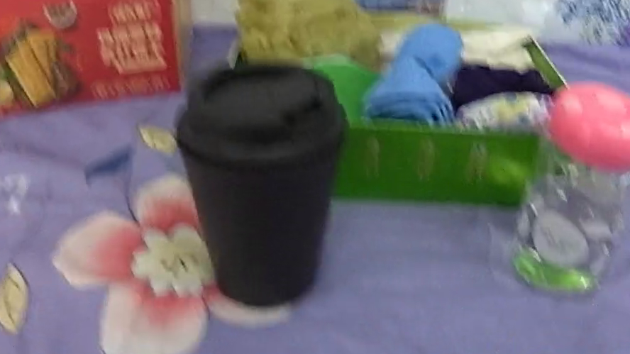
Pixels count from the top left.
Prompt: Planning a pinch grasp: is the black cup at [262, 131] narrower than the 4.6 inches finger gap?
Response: Yep

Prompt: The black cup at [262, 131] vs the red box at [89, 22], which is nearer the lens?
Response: The black cup

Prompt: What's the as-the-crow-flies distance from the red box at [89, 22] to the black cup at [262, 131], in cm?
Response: 32.5 centimetres

